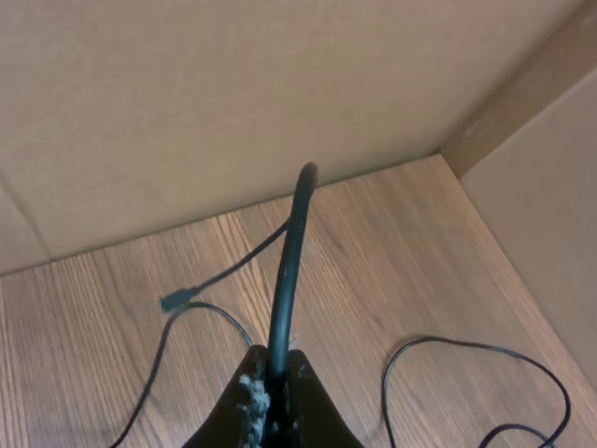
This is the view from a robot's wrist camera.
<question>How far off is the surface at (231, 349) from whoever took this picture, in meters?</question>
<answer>0.47 meters</answer>
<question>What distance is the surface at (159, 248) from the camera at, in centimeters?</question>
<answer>50 centimeters</answer>
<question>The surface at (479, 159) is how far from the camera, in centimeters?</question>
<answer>64 centimeters</answer>
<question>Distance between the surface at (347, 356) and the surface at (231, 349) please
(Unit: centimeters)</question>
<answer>14 centimeters</answer>
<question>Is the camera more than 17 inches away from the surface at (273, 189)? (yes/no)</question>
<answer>yes</answer>
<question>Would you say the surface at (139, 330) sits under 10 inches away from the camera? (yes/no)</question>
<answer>no</answer>
